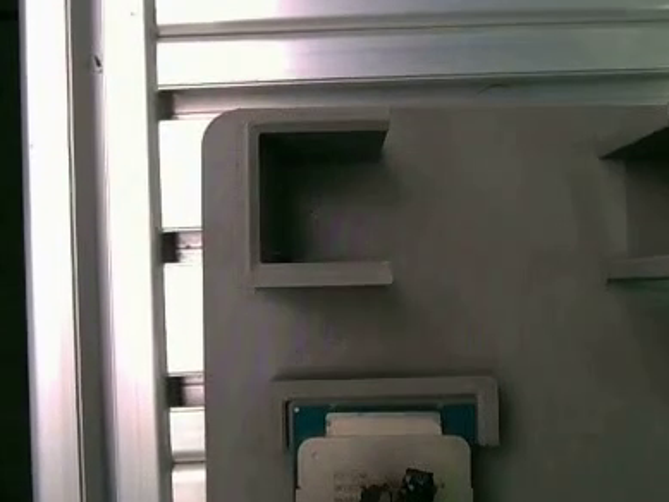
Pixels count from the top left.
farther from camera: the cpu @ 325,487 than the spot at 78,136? no
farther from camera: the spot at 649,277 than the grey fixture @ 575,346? no
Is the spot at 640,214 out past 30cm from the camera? no
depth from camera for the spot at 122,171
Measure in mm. About 191mm from the camera.
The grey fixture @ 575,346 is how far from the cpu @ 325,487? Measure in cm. ~7.6cm
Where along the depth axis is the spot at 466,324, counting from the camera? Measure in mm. 183mm from the camera.
